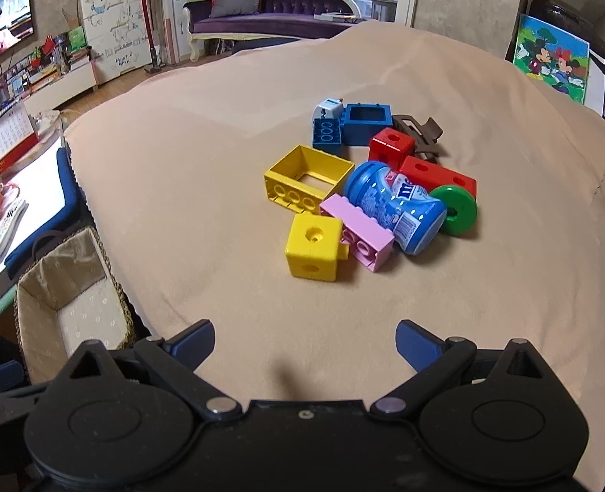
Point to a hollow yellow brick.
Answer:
(306,178)

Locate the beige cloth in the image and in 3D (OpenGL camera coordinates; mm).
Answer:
[207, 159], at (-117, 107, -331)

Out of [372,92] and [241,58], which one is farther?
[241,58]

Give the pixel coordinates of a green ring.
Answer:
[455, 209]

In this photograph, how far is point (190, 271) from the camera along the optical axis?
245mm

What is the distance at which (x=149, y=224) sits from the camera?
28.2cm

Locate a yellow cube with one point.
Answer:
(314, 250)

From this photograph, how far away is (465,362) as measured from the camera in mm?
69

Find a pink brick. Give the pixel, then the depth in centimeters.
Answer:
[358,234], 20.9 centimeters

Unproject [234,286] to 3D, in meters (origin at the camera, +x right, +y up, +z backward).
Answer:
(-0.056, -0.033, -0.232)

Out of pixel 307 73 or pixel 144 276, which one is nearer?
pixel 144 276

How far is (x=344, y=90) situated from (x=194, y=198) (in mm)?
328

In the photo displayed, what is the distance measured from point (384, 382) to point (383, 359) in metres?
0.017

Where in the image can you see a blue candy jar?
(395,207)

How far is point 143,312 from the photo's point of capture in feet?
0.829

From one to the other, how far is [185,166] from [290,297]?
0.728 ft

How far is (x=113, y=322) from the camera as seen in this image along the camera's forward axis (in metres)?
0.351

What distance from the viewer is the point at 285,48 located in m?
0.770

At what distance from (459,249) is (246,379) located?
0.210 metres

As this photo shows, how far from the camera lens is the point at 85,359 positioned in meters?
0.065

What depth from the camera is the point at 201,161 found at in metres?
0.330

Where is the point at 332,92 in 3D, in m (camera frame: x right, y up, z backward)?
(0.050, 0.262, -0.442)

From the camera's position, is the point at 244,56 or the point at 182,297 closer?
the point at 182,297
